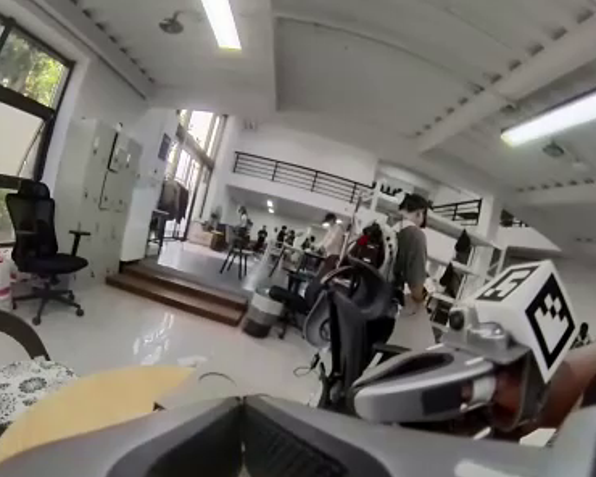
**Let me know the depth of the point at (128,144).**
About 238.0 cm

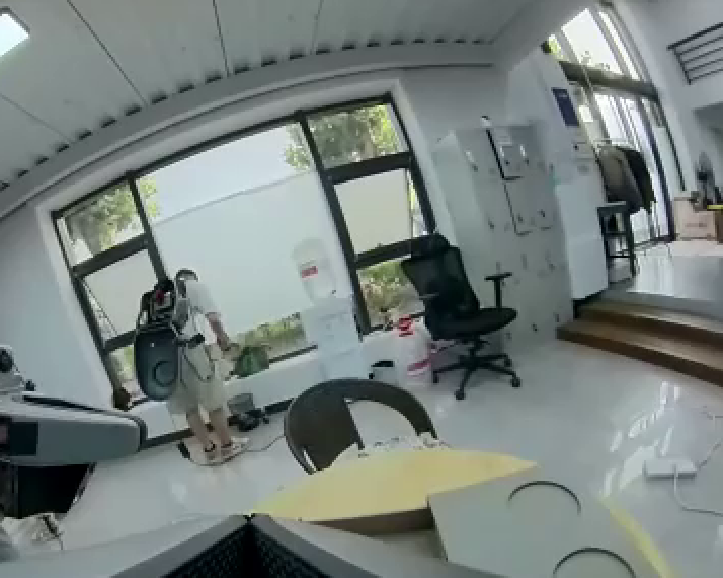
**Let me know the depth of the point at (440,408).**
About 202.7 cm

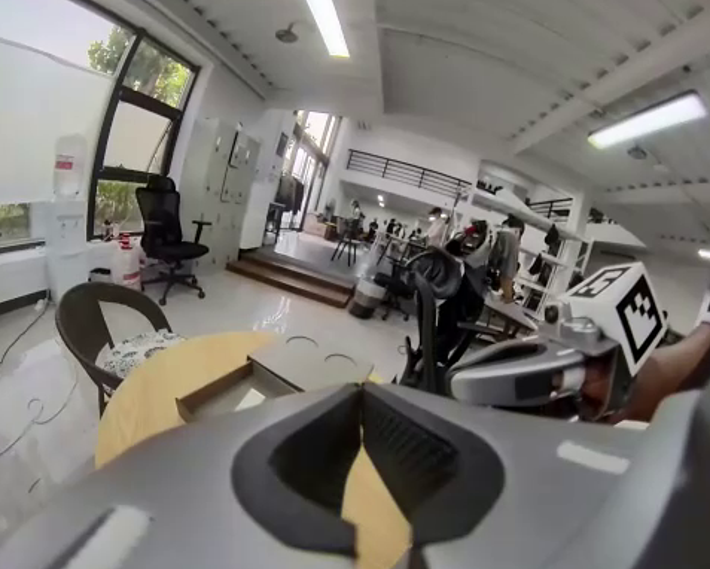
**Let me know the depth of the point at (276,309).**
About 235.9 cm

